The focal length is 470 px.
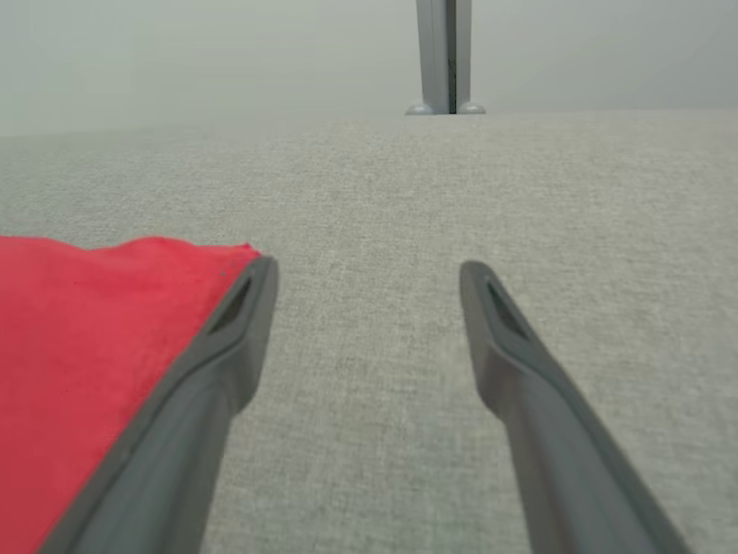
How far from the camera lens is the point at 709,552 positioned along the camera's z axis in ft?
0.392

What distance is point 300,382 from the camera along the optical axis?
17.3 cm

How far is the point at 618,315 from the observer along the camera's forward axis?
0.175 m

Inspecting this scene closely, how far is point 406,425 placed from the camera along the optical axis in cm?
15.6

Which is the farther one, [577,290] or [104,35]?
[104,35]

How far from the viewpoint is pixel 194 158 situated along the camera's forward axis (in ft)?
1.090

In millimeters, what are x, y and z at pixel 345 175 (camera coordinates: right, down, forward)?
(-14, -62, 278)

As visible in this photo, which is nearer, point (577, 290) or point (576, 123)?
point (577, 290)

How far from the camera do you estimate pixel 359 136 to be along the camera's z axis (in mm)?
326

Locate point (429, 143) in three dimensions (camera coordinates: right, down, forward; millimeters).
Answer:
(40, -88, 301)

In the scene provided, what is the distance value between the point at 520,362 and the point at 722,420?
0.106 m

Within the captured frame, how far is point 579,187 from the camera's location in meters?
0.239

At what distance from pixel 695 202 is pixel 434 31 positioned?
45.5 centimetres

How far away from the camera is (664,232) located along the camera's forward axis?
206 millimetres

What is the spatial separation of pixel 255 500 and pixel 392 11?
1.910 feet

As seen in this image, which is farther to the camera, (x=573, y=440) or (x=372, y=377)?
(x=372, y=377)

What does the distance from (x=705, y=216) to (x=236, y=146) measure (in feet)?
0.964

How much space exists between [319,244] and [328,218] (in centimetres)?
2.3

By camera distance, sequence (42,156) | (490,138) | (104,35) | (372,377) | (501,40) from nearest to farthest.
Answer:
(372,377) < (490,138) < (42,156) < (501,40) < (104,35)

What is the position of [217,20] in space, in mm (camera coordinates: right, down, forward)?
(-207, -350, 612)

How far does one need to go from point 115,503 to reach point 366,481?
98 millimetres

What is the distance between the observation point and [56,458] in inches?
5.19

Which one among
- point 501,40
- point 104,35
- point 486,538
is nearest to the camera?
point 486,538
